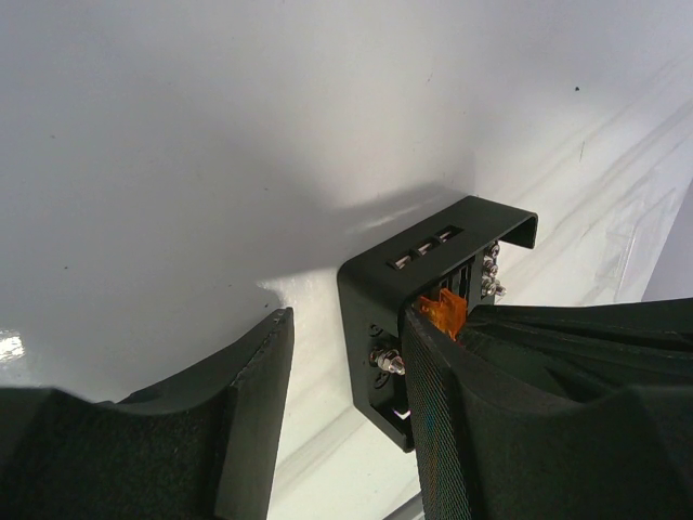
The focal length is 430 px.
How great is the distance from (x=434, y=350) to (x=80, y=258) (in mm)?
89

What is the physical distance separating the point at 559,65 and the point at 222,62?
0.583ft

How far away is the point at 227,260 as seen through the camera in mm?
129

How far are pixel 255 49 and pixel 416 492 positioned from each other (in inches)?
11.48

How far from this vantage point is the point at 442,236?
0.564 feet

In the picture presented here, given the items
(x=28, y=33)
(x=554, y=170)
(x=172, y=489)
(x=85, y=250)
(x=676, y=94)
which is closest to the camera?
(x=172, y=489)

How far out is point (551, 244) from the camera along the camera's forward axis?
28.7 cm

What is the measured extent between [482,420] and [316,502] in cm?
18.4

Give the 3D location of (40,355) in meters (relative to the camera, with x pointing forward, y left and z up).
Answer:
(0.104, 0.076, -0.023)

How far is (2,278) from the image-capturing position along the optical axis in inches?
3.68

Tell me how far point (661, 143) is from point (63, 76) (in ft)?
1.434

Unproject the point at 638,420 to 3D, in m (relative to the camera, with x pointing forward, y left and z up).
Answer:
(0.034, -0.024, -0.013)

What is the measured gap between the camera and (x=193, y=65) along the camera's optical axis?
0.102 m

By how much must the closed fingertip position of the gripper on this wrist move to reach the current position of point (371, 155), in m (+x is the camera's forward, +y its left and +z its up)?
(0.001, -0.015, 0.056)

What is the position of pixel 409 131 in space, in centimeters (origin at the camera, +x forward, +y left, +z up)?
(15.8, -2.3, 4.9)

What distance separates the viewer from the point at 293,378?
0.168 meters

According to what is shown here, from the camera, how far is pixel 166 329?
0.124 meters

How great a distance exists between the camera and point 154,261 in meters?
0.114

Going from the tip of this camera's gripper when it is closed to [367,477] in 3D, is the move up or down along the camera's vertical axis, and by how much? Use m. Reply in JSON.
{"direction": "down", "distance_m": 0.104}

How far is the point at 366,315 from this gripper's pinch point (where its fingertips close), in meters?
0.014

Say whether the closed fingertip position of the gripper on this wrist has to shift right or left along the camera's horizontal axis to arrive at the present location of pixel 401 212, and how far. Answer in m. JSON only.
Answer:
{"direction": "right", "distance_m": 0.028}

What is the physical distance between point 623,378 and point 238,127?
0.122m

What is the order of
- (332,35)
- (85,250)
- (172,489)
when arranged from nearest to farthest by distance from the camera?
(172,489) → (85,250) → (332,35)

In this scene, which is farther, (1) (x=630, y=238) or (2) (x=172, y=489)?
(1) (x=630, y=238)

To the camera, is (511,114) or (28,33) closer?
(28,33)

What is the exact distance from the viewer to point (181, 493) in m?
0.060

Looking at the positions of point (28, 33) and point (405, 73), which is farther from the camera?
point (405, 73)
